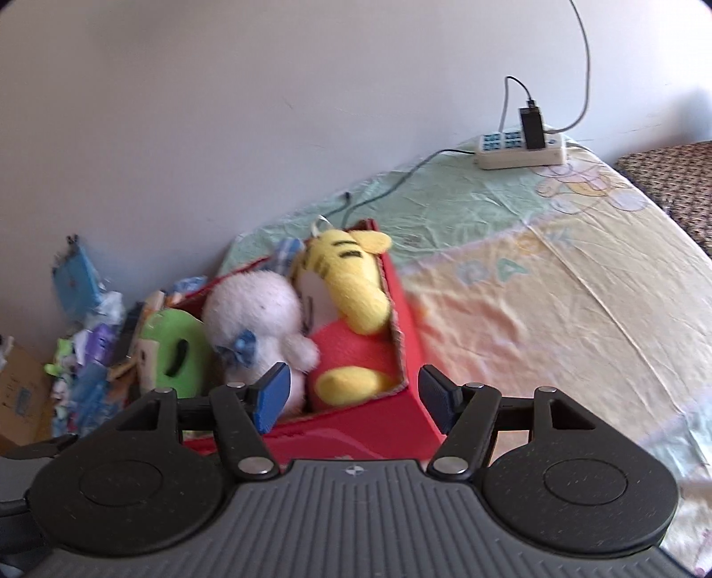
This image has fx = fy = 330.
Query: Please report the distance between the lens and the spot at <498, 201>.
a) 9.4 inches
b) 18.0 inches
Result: b
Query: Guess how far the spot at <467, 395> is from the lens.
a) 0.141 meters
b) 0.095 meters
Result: b
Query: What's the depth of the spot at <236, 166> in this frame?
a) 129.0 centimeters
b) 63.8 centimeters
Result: b
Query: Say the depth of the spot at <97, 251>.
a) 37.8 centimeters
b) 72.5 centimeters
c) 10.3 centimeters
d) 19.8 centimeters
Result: b
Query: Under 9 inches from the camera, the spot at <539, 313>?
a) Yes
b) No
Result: b
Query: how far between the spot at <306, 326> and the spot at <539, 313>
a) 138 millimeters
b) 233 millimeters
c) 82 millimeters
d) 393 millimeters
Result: b
